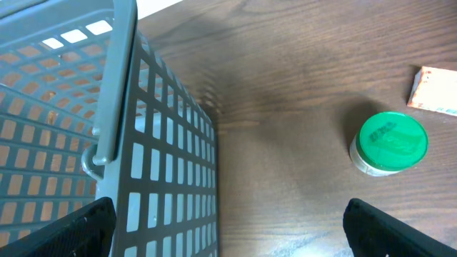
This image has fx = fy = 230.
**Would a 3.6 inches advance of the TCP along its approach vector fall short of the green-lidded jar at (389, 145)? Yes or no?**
Yes.

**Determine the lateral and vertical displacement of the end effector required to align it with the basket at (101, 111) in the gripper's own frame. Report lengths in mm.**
Left by 74 millimeters, up by 23 millimeters.

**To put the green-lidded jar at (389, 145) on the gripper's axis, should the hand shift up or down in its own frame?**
Down.

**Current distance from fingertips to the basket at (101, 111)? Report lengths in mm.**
93 millimeters.

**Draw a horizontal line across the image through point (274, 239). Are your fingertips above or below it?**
Above.

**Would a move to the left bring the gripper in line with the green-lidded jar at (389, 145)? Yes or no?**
No.

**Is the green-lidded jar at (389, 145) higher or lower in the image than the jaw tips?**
Higher.

